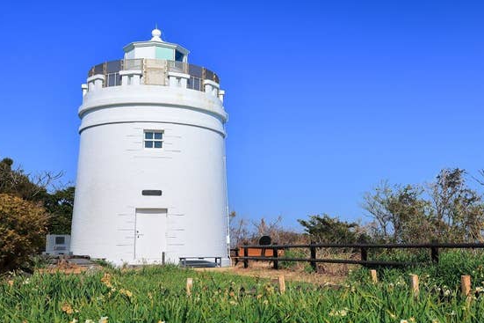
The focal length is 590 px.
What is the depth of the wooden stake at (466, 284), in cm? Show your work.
Edges: (465, 274), (467, 297)
Real size ≈ 22.9 cm
Apparent size = √((467 - 465)² + (297 - 274)²) = 23 px
Distance = focal length × real size / apparent size = 590 × 22.9 / 23 = 587.4 cm
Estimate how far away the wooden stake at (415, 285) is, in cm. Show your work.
Edges: (413, 273), (416, 297)
Real size ≈ 25.1 cm
Apparent size = √((416 - 413)² + (297 - 273)²) = 24 px
Distance = focal length × real size / apparent size = 590 × 25.1 / 24 = 617.0 cm
